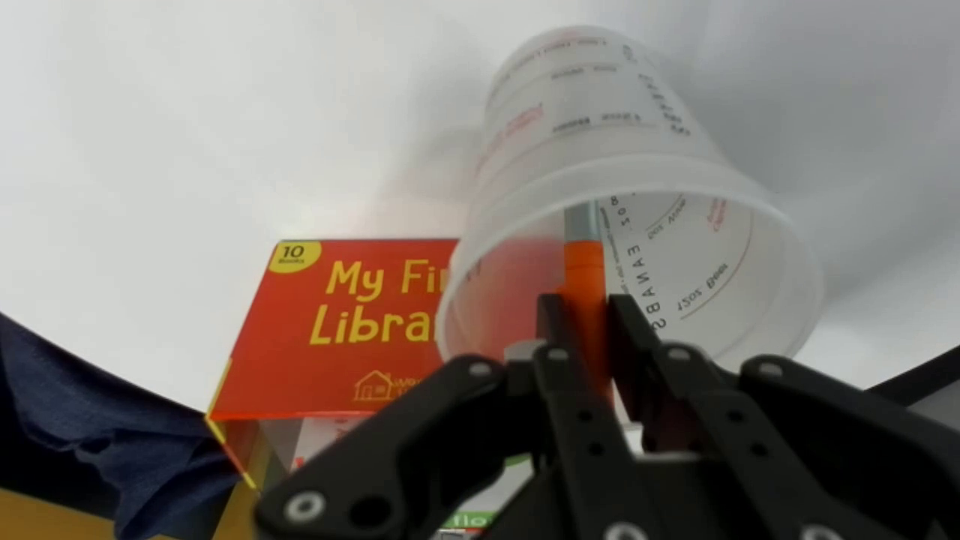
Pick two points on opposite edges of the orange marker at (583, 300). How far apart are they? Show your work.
Physical span ≈ 1.2 cm
Edge pixels: (566, 301), (605, 299)
Apparent span = √((605 - 566)² + (301 - 299)²) = 39 px
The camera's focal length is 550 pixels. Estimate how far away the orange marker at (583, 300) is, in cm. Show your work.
Depth = focal length × physical span / apparent span = 550 × 1.2 / 39 = 16.9 cm
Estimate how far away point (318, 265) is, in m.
0.25
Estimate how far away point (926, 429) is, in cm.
10.1
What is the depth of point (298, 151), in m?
0.23
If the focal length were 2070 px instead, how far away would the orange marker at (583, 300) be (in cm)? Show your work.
Depth = focal length × physical span / apparent span = 2070 × 1.2 / 39 = 63.7 cm
